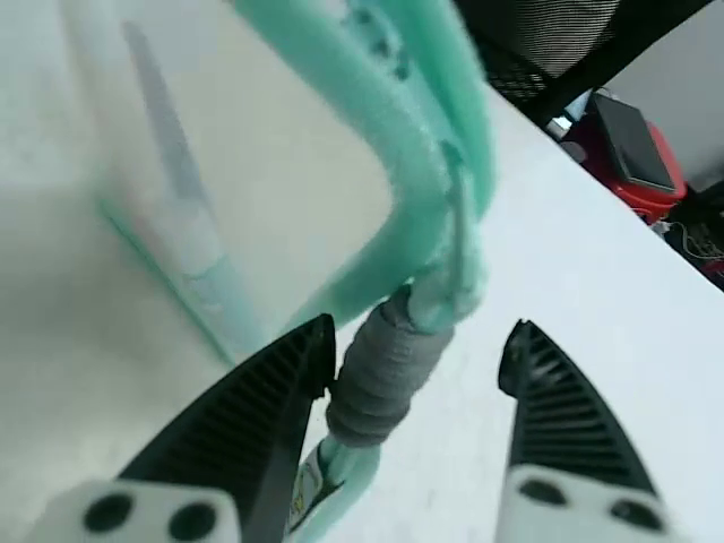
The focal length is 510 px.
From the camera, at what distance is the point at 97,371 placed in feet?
0.757

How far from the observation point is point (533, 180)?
0.476 metres

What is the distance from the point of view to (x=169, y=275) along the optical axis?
0.868 feet

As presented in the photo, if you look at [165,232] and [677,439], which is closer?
[165,232]

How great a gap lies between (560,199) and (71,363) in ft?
1.369

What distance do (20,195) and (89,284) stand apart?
5.6 centimetres

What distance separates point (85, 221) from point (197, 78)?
0.130 meters

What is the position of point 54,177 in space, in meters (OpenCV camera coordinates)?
(-0.162, -0.048, 0.260)

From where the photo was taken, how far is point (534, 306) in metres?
0.398

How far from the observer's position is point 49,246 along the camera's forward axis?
24.4cm

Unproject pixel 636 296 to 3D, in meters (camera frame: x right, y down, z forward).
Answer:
(0.242, 0.023, 0.473)

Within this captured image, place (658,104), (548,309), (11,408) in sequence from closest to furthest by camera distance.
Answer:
(11,408) → (548,309) → (658,104)

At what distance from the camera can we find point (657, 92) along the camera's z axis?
5.301ft

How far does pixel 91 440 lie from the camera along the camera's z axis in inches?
8.59

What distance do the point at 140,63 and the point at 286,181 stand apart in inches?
4.45

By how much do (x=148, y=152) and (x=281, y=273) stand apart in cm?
10.1

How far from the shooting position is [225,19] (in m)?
0.372

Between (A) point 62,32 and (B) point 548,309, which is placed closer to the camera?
(A) point 62,32

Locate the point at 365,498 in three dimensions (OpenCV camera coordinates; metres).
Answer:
(-0.005, 0.121, 0.273)

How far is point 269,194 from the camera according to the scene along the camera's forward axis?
32.1 centimetres

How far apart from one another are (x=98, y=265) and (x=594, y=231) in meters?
0.420

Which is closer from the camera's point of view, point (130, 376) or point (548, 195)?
point (130, 376)

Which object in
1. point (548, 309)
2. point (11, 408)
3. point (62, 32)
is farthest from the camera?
point (548, 309)
